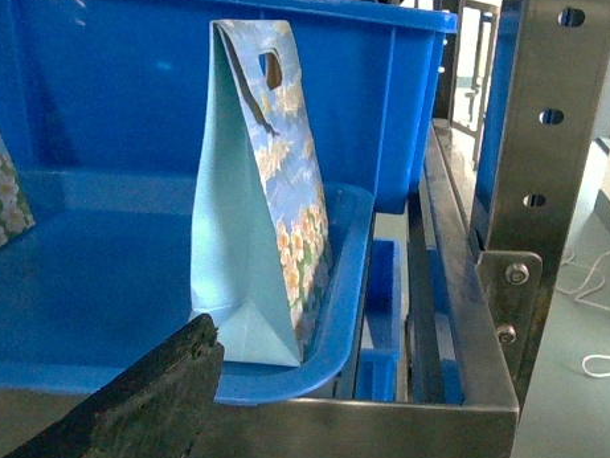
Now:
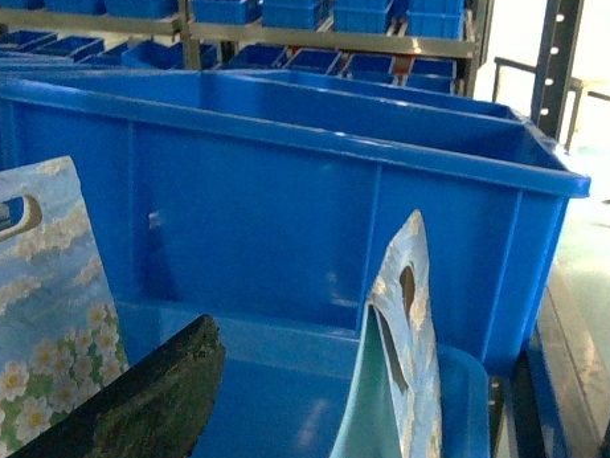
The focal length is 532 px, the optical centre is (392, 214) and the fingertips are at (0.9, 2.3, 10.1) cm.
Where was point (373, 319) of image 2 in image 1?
[219, 41]
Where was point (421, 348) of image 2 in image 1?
[292, 131]
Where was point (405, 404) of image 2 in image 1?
[265, 141]
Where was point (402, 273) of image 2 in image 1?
[264, 53]
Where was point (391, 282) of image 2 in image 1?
[242, 30]
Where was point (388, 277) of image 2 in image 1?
[240, 28]
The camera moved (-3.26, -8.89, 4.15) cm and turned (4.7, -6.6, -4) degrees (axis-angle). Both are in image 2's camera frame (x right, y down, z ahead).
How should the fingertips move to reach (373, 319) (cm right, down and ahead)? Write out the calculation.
In image 1: (219, 41)
Lens distortion: small
With the camera's turn undone = (219, 41) rotated by (-4.7, 6.6, 4) degrees = (298, 83)
Parallax in y = 83 - 319 = -236 px
Pixels from centre = 83 - 214 = -131 px
Depth = (focal length × move down - pixels from centre × move ahead) / parallax = (532 × (-8.89) - (-131) × 4.15) / (-236) = (-4729.48 - (-543.65)) / (-236) = -4185.83 / (-236) = 17.7 cm
Right of the camera = (x - centre x) × depth / focal length = (373 - 392) × 17.7 / 532 = -0.6 cm
Down from the camera = (y - centre y) × depth / focal length = (319 - 214) × 17.7 / 532 = 3.5 cm
From the fingertips = (right, down, depth) - fingertips = (-0.6, 3.5, 17.7) - (0.9, 2.3, 10.1) = (-1.5, 1.2, 7.6) cm
Would the fingertips close on that exact spot? no
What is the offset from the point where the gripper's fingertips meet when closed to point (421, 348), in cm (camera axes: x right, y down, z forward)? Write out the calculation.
In image 1: (292, 131)
Lens distortion: small
With the camera's turn undone = (292, 131) rotated by (-4.7, 6.6, 4) degrees = (359, 172)
Parallax in y = 172 - 348 = -176 px
Pixels from centre = 172 - 214 = -42 px
Depth = (focal length × move down - pixels from centre × move ahead) / parallax = (532 × (-8.89) - (-42) × 4.15) / (-176) = (-4729.48 - (-174.3)) / (-176) = -4555.18 / (-176) = 25.9 cm
Right of the camera = (x - centre x) × depth / focal length = (421 - 392) × 25.9 / 532 = 1.4 cm
Down from the camera = (y - centre y) × depth / focal length = (348 - 214) × 25.9 / 532 = 6.5 cm
From the fingertips = (right, down, depth) - fingertips = (1.4, 6.5, 25.9) - (0.9, 2.3, 10.1) = (0.5, 4.2, 15.8) cm
Would the fingertips close on that exact spot? no
